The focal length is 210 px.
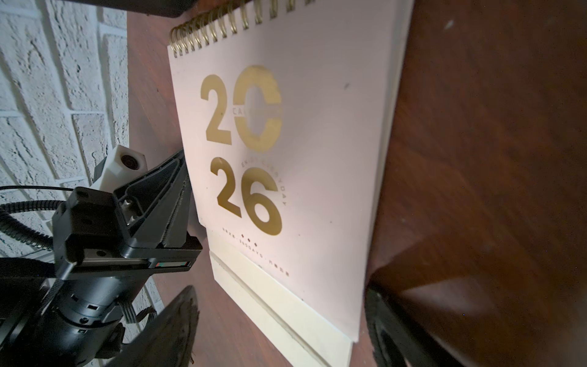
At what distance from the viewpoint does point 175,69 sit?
146 mm

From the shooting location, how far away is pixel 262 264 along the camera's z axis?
0.15 m

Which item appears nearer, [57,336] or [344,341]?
[344,341]

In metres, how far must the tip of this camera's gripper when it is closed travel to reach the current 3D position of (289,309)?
0.06

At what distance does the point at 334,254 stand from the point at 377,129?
0.06m

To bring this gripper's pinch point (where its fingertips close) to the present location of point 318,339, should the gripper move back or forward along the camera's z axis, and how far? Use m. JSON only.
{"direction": "forward", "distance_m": 0.034}

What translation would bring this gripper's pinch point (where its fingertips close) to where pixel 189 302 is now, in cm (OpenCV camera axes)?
(-4.0, -0.3, -0.9)

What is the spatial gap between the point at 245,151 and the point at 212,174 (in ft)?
0.15

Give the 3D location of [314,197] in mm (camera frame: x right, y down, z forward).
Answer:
(14, 8, 99)

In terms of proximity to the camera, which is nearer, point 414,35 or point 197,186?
point 414,35

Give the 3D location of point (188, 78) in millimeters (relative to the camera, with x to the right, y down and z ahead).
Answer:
(-64, -63, 137)

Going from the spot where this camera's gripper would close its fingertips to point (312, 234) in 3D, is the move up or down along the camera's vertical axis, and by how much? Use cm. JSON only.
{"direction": "up", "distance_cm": 2.5}

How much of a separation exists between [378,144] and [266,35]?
0.06 metres

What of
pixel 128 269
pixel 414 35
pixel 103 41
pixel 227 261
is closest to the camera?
pixel 414 35

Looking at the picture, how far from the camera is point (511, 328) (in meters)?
0.07

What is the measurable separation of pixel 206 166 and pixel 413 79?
0.14 meters

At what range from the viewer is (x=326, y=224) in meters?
0.10

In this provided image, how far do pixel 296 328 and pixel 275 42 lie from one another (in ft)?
0.53

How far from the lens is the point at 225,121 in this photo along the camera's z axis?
12.3cm

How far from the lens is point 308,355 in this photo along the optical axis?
0.14m

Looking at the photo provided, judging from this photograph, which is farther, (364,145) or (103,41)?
(103,41)

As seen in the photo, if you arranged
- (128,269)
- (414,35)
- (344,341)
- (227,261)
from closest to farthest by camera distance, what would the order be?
(414,35)
(344,341)
(128,269)
(227,261)

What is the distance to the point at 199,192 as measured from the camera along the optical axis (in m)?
0.18

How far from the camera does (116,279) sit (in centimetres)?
16.4

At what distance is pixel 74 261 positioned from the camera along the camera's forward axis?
13.5 cm

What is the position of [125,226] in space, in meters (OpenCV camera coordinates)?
(-0.123, 0.033, 0.159)

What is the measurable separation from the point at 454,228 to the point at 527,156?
26mm
